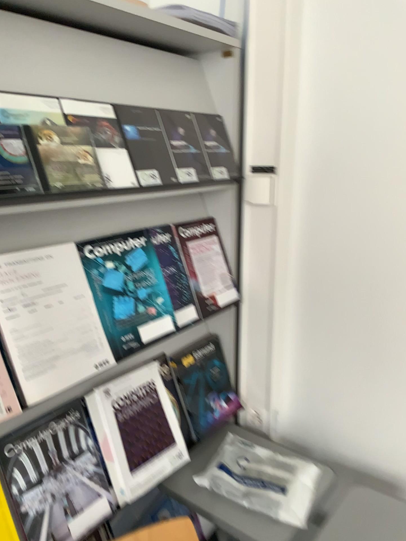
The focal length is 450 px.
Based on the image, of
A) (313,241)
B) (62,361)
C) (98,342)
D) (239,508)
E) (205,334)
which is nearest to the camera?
(62,361)

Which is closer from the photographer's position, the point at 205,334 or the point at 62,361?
the point at 62,361

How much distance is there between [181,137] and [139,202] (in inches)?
7.7

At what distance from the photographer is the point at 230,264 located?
4.47 ft

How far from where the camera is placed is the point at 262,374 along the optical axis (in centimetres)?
147

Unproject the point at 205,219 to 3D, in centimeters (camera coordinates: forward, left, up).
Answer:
(131, -1, 15)

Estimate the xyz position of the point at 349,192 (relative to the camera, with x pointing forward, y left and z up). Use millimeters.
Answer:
(1209, -393, 210)

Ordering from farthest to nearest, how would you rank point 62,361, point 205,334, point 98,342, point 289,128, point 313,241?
point 205,334
point 313,241
point 289,128
point 98,342
point 62,361

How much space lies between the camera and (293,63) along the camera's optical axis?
1.17 metres

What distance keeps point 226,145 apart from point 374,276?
0.54 metres

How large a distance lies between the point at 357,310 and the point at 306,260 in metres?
0.20

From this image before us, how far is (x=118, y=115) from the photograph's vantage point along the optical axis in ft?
3.20

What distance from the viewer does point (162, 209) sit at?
121cm

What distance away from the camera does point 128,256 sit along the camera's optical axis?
3.48ft

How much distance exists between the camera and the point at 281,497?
1.11 metres

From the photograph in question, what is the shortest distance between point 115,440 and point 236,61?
3.46 feet

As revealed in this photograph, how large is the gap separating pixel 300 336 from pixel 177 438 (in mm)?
477

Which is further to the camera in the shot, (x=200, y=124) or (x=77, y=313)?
(x=200, y=124)

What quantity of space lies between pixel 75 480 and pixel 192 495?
34 cm

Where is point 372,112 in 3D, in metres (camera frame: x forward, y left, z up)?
(1.13, -0.43, 0.40)

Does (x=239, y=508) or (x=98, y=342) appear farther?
(x=239, y=508)

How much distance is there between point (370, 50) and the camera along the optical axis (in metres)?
1.10

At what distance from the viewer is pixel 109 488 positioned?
1.05 m
